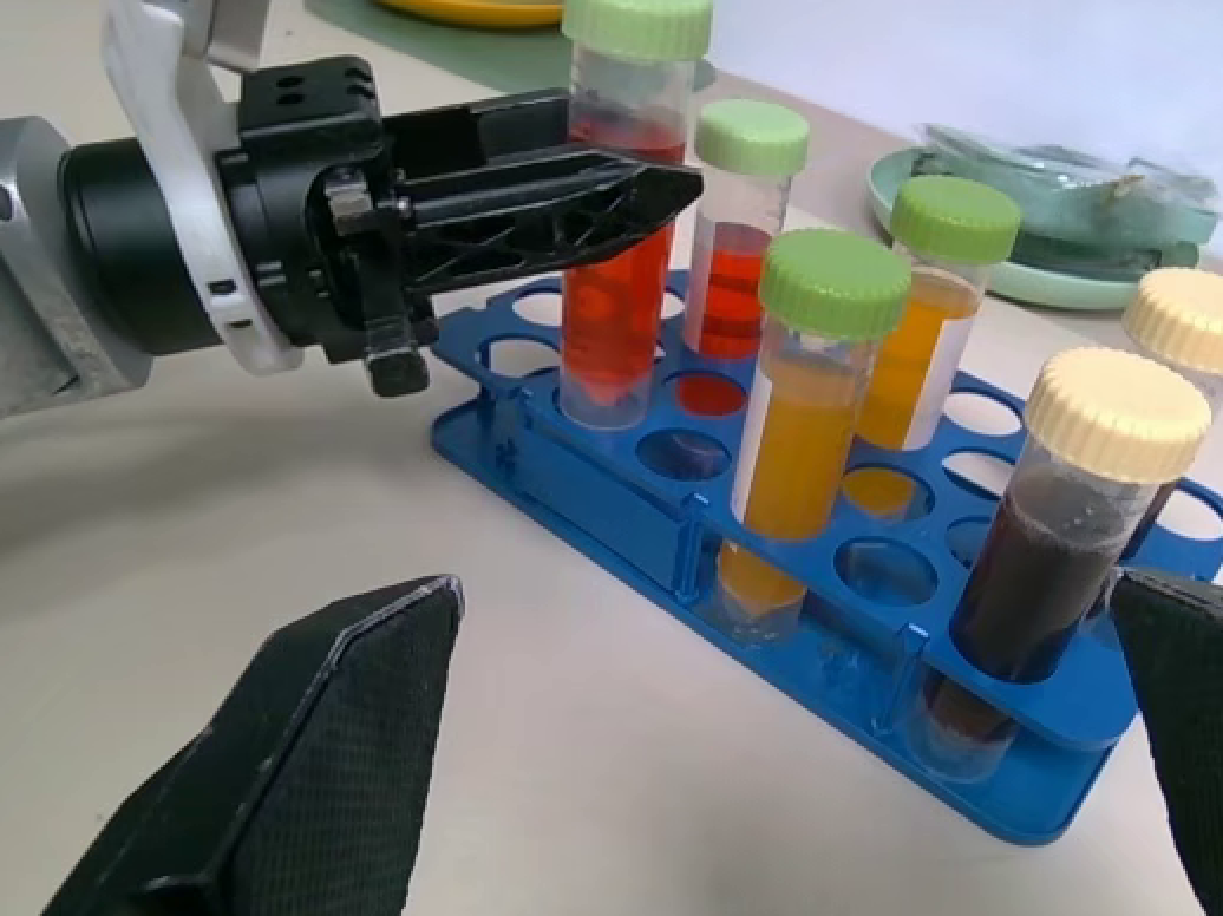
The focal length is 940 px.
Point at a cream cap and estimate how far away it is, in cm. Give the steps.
Pixel: (1106, 409)
Edges: (1038, 383), (1198, 447)
Apparent size = √((1198 - 1038)² + (447 - 383)²) = 172 px
Real size ≈ 3.3 cm
Depth = focal length × real size / apparent size = 940 × 3.3 / 172 = 18.0 cm
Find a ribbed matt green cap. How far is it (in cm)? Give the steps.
Pixel: (617, 36)
Edges: (563, 25), (709, 25)
Apparent size = 709 - 563 = 146 px
Real size ≈ 3.5 cm
Depth = focal length × real size / apparent size = 940 × 3.5 / 146 = 22.5 cm
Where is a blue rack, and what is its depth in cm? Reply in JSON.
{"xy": [638, 496], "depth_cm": 28.0}
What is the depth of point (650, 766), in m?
0.246
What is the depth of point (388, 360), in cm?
22.1
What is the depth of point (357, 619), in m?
0.081
